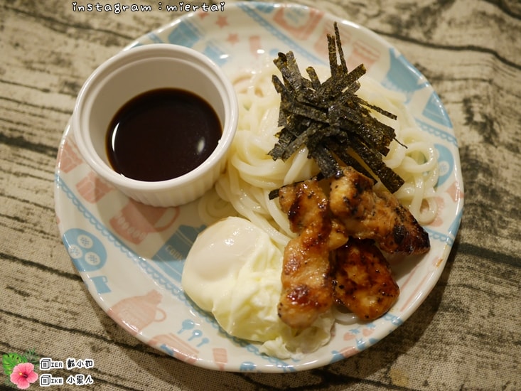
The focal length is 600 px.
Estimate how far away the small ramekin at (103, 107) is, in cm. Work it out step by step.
Edge pixels: (71, 125), (237, 125)
Real size: about 9.2 cm
Size in the image = 237 - 71 = 166 px
Depth = focal length * real size / size in the image = 600 * 9.2 / 166 = 33.3 cm
